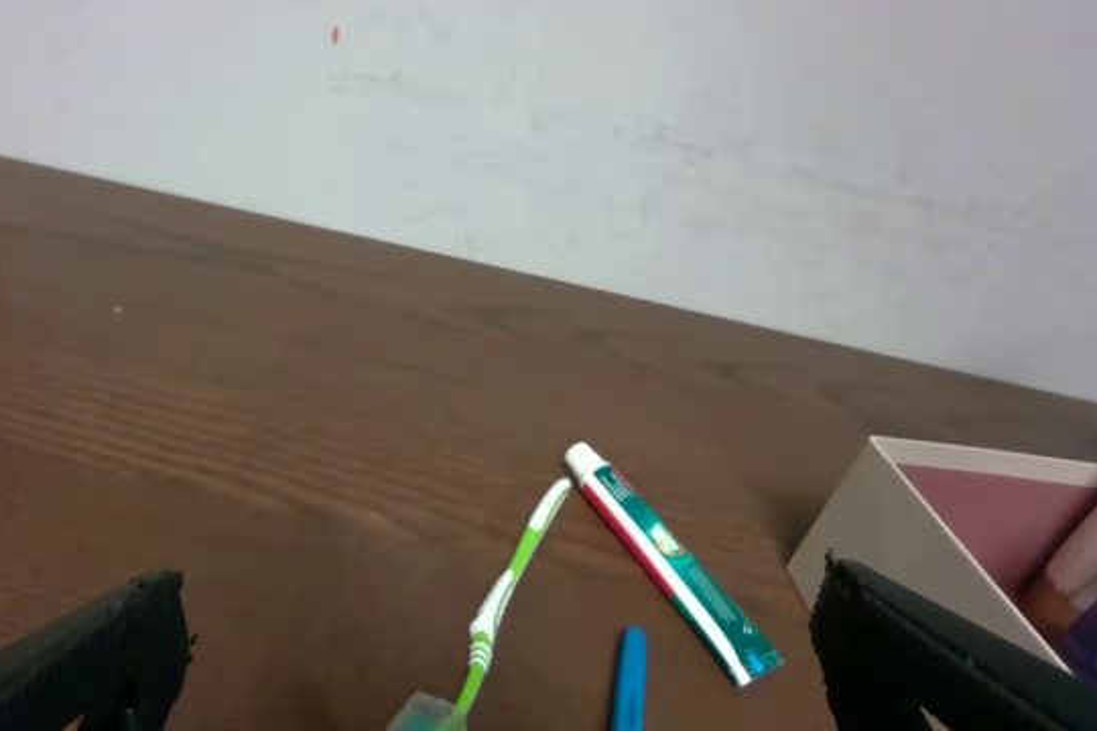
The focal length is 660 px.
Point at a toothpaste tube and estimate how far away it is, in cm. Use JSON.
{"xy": [716, 618], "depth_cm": 29.8}
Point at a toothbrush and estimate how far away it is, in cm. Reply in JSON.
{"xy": [486, 626], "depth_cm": 27.7}
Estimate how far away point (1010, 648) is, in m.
0.07
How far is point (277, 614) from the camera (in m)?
0.27
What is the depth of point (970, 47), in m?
0.49
